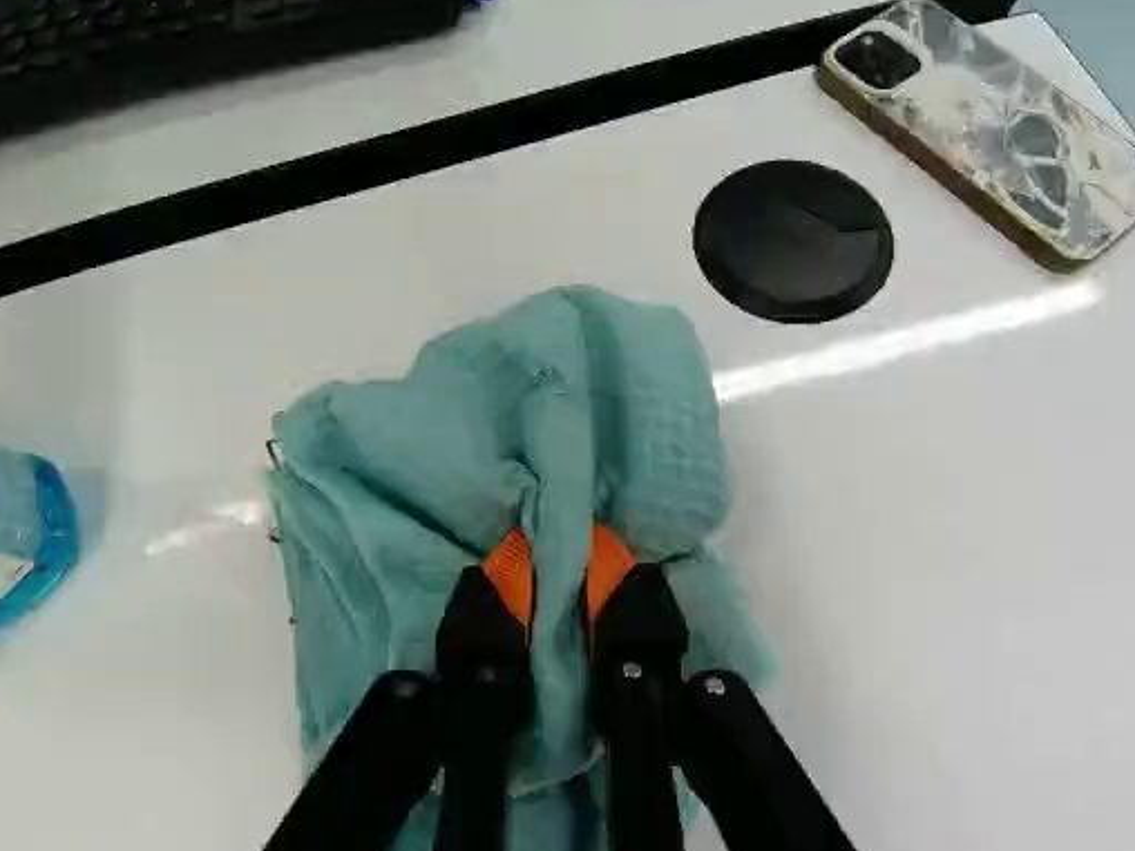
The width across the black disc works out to 91 millimetres.
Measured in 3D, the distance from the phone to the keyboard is 426 millimetres.
